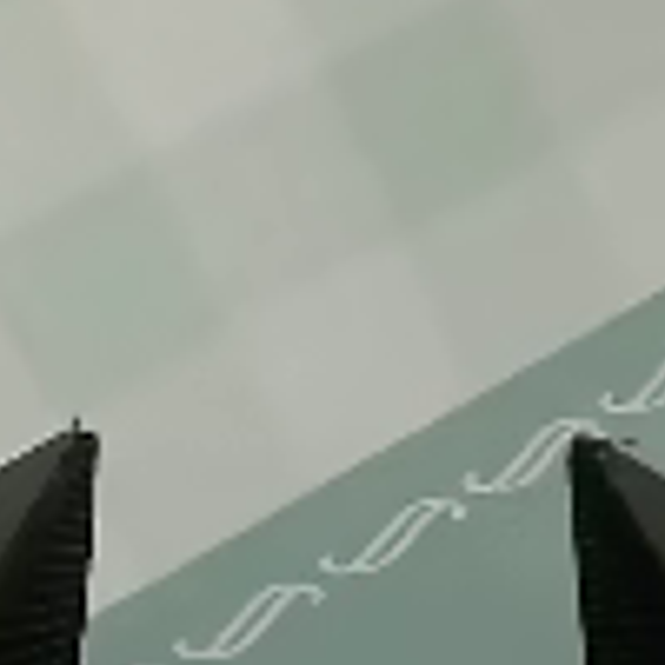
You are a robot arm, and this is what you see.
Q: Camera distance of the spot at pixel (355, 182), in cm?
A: The camera is separated from the spot at pixel (355, 182) by 32.4 centimetres.
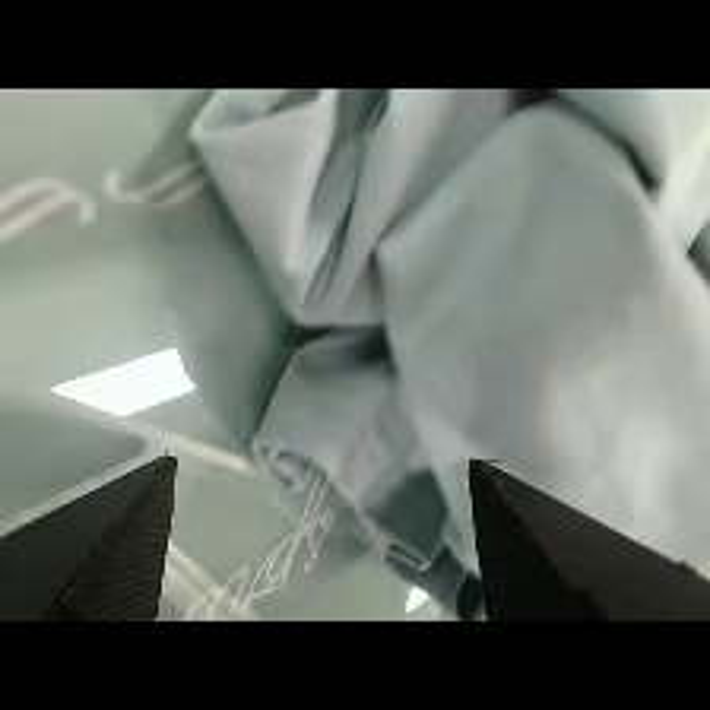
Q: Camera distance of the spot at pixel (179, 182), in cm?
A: The camera is separated from the spot at pixel (179, 182) by 14.8 centimetres.
